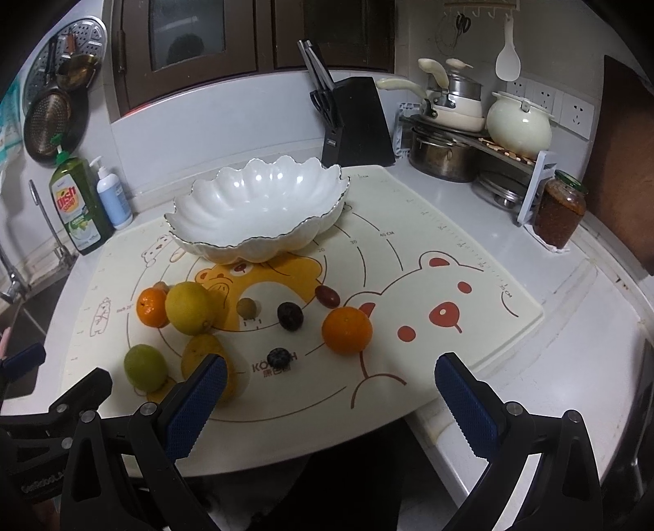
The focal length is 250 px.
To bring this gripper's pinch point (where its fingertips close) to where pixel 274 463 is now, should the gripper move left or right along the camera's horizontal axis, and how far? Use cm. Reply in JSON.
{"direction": "left", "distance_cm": 4.6}

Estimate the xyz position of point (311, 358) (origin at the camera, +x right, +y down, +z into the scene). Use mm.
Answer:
(-18, 74, 233)

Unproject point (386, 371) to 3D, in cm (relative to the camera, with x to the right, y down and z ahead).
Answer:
(5.2, 8.5, 22.1)

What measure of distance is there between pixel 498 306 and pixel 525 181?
0.457 metres

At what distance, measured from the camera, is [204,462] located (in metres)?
0.155

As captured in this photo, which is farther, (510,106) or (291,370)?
(510,106)

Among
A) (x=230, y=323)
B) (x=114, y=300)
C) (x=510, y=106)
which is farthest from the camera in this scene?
(x=510, y=106)

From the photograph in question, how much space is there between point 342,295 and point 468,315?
152 mm

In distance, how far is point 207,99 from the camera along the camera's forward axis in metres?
0.403

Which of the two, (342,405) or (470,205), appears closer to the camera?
(342,405)

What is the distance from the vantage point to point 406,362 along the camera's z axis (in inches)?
8.91

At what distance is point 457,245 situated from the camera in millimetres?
355

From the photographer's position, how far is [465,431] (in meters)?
0.071

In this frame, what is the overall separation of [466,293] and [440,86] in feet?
1.543

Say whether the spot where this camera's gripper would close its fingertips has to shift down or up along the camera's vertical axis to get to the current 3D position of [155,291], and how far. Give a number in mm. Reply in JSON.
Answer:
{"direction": "up", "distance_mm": 25}

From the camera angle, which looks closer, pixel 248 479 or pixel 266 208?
pixel 248 479

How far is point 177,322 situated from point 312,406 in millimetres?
155

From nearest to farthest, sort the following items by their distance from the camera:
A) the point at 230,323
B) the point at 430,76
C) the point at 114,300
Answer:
the point at 230,323, the point at 114,300, the point at 430,76

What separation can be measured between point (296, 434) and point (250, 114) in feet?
2.009

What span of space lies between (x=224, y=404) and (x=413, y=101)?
29.78 inches

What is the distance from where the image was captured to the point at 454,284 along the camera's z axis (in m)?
0.298

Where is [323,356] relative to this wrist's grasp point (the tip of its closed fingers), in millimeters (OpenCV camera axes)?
(-8, 36, 105)

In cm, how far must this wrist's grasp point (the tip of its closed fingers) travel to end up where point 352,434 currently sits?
10.6

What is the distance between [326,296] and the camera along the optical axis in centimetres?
26.9

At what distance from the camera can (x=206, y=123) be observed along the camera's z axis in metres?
0.441

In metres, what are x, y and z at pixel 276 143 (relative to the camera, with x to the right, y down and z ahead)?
(-0.135, -0.341, 0.548)

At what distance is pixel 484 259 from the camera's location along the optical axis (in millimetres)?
333
